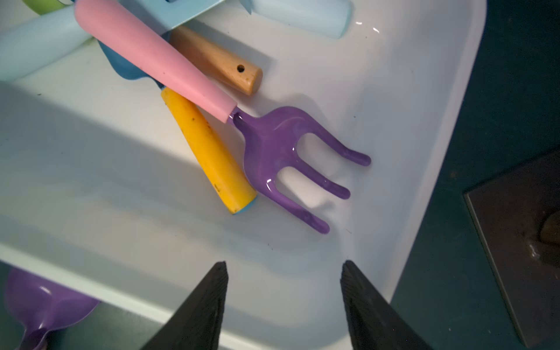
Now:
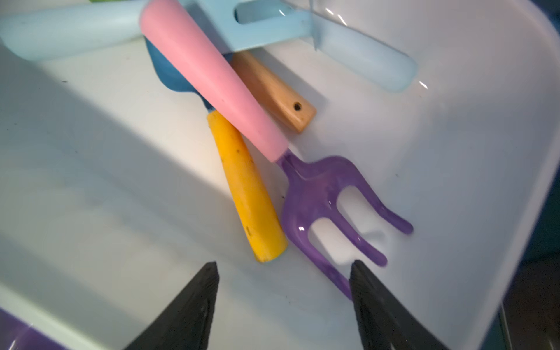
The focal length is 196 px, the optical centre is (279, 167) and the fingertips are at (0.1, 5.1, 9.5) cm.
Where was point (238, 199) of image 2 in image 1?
[202, 161]
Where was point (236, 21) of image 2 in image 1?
[166, 2]
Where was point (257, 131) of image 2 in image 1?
[203, 96]
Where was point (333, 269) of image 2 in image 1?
[306, 212]
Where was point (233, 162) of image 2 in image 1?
[190, 129]
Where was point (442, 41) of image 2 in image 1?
out of view
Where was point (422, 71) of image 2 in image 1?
[359, 11]
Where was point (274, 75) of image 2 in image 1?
[214, 44]
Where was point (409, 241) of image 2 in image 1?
[369, 171]
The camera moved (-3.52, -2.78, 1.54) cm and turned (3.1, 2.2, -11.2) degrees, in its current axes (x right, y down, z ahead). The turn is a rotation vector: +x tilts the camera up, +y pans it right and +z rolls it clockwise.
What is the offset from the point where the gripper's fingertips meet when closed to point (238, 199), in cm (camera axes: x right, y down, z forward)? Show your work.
Match in image 1: (202, 161)
Lens distortion: small
Without the rotation = (202, 161) rotated by (-3.1, -2.2, 11.2) degrees = (195, 156)
Shift in x = 195 - 238 = -43 px
Pixels from centre = 195 - 279 = -84 px
Depth = (focal length · move right - pixels from centre · move ahead) / shift = (196 · (-3.52) - (-84) · 1.54) / (-43) = (-689.92 - (-129.36)) / (-43) = -560.56 / (-43) = 13.0 cm
Right of the camera = (x - centre x) · depth / focal length = (238 - 279) · 13.0 / 196 = -2.7 cm
Down from the camera = (y - centre y) · depth / focal length = (199 - 167) · 13.0 / 196 = 2.1 cm
Offset = (right, down, depth) - fingertips = (-2.7, 2.1, 13.0) - (0.1, 5.1, 9.5) = (-2.8, -3.0, 3.5) cm
Between the fingers? no
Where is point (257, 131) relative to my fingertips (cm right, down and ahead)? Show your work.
Match in image 1: (203, 96)
Lens distortion: small
Without the rotation = (203, 96) rotated by (-3.1, -2.2, 11.2) degrees = (210, 93)
Shift in x = 210 - 257 = -47 px
Pixels from centre = 210 - 279 = -69 px
Depth = (focal length · move right - pixels from centre · move ahead) / shift = (196 · (-3.52) - (-69) · 1.54) / (-47) = (-689.92 - (-106.26)) / (-47) = -583.66 / (-47) = 12.4 cm
Right of the camera ≈ -1.3 cm
Down from the camera ≈ -2.1 cm
Offset = (right, down, depth) - fingertips = (-1.3, -2.1, 12.4) - (0.1, 5.1, 9.5) = (-1.4, -7.2, 2.9) cm
Between the fingers? no
